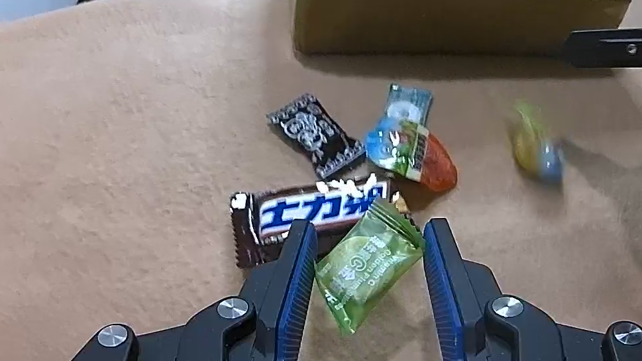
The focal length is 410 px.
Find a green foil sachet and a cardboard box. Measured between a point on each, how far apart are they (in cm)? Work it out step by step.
Green foil sachet: at (379, 248), depth ≈ 11.7 cm
Cardboard box: at (372, 12), depth ≈ 23.3 cm
Gap across the image ≈ 10.3 cm
Depth gap = 23.3 - 11.7 = 11.6 cm
Straight-line distance = √(gap across the image² + depth gap²) = √(10.3² + 11.6²) = 15.5 cm
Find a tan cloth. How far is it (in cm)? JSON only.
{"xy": [88, 147], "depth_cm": 18.3}
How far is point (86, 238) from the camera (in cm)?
14.8
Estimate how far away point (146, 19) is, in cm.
26.5
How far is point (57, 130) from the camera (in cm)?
18.6
